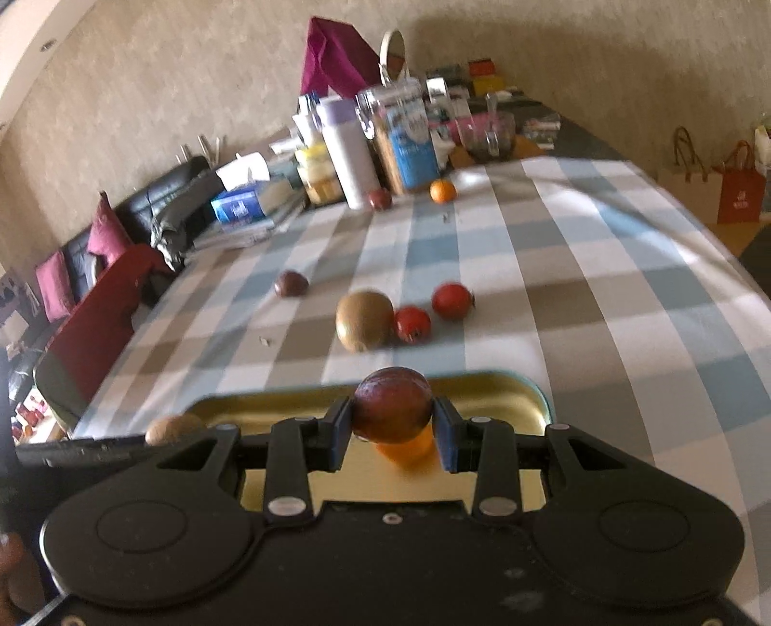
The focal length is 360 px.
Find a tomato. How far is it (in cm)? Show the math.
Position in the image: (413, 322)
Edges: (412, 306), (412, 343)
Span in the image = 343 - 306 = 37 px
Actual span ≈ 3.2 cm
Depth = focal length * actual span / span in the image = 360 * 3.2 / 37 = 31.1 cm
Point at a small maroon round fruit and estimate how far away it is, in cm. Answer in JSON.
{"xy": [378, 199], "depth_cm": 53.8}
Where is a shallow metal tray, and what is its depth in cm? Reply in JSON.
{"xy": [367, 476], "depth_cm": 22.9}
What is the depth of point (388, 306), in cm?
31.5
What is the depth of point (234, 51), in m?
1.276
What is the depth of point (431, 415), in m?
0.138
